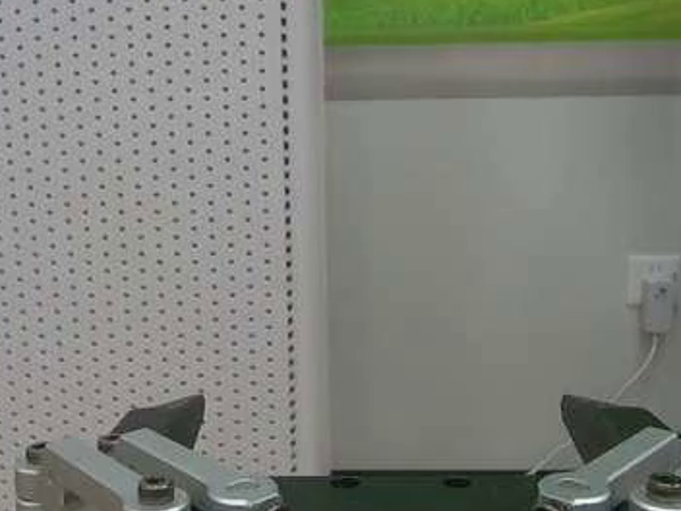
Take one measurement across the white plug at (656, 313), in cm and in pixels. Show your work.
Real span ≈ 8.7 cm
Edges: (655, 334), (660, 280)
Span in the image = √((660 − 655)² + (334 − 280)²) = 54 px
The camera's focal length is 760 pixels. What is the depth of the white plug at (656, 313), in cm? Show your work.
Distance from the camera = focal length × real span / span in the image = 760 × 8.7 / 54 = 122.4 cm
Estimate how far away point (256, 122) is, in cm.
69.8
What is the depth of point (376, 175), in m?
1.22
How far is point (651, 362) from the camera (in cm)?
126.0
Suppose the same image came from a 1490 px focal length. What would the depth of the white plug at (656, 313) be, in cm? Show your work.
Distance from the camera = focal length × real span / span in the image = 1490 × 8.7 / 54 = 240.1 cm
